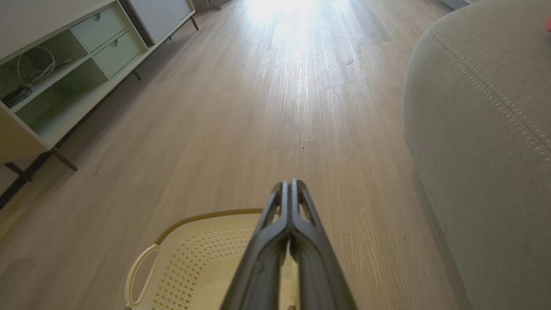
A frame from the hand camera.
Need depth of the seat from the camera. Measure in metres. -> 0.214 m.
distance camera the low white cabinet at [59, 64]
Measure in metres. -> 1.329 m.
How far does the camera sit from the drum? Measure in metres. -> Not in view.
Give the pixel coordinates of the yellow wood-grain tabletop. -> No yellow wood-grain tabletop in view.
